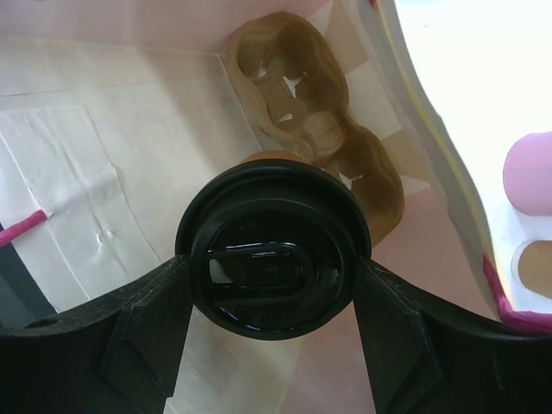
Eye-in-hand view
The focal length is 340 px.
What's the depth to the spot at pixel column 227, row 254, in cm? Just the number. Answer: 13.8
Any idea how far the spot at pixel column 227, row 254 is from the spot at pixel column 294, row 118, in cm? Just the number. Answer: 21.8
Less than 70 cm from the camera: is that where the spot at pixel column 486, row 206 is? Answer: Yes.
The spot at pixel column 382, row 304 is how far from the spot at pixel column 372, row 329, in cm? Just the number. Answer: 0.8
What's the distance to the spot at pixel column 294, row 118 from the camera position, in cm? Just the number. Answer: 32.6
How far does the spot at pixel column 382, row 304 lie from the point of view of this shot, in cm? Just the number. Answer: 8.8
what depth is the spot at pixel column 272, row 199 at
Answer in cm. Just the number. Answer: 13.1
